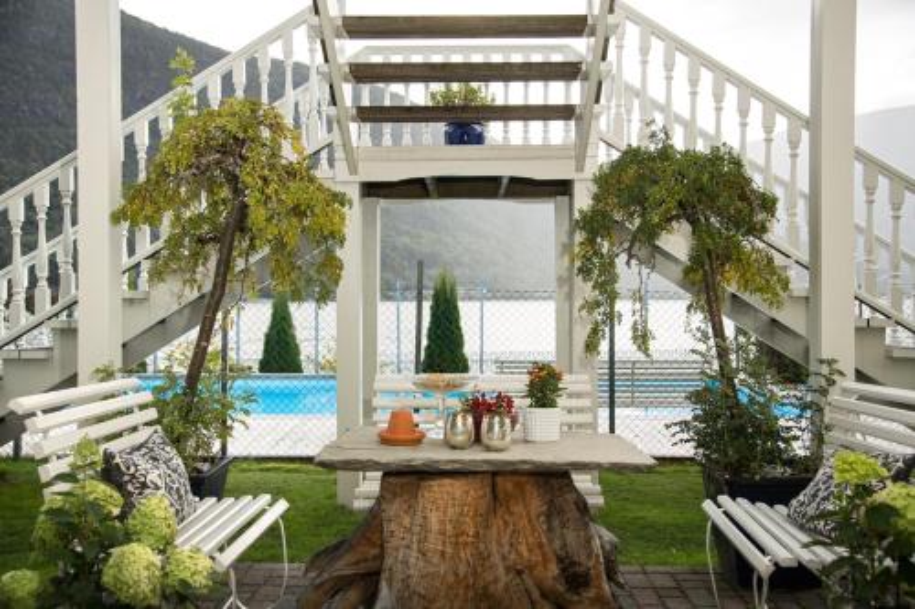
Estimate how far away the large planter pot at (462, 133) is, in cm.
593.4
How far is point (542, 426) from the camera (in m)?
3.676
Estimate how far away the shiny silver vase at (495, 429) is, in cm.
340.4
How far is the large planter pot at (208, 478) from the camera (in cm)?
429.9
